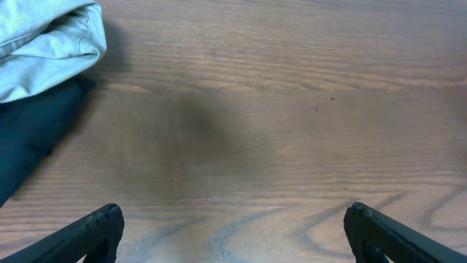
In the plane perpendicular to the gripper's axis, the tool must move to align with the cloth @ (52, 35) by 18.1 cm to the left and 5.6 cm up.
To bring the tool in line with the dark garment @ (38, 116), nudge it left.
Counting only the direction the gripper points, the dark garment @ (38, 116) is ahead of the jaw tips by 14.9 cm.
